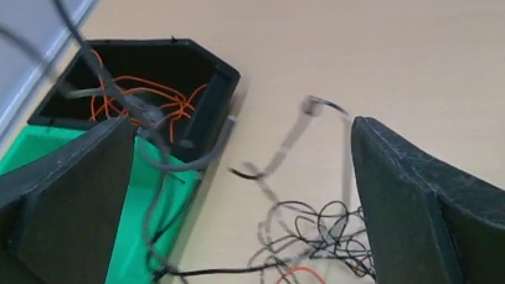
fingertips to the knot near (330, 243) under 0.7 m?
yes
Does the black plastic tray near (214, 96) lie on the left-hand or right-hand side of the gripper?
left
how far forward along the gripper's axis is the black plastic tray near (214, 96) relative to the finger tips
approx. 8.2 in
